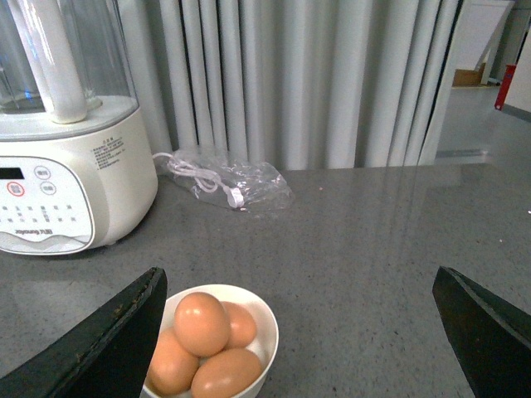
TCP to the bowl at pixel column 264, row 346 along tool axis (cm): 11.1
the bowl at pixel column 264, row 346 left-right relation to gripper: left
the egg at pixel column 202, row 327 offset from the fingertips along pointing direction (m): 0.093
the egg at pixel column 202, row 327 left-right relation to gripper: left
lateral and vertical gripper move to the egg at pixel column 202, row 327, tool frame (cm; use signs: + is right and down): [-5.7, 13.6]
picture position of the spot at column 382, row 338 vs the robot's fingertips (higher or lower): lower
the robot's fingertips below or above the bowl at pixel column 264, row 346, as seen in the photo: above
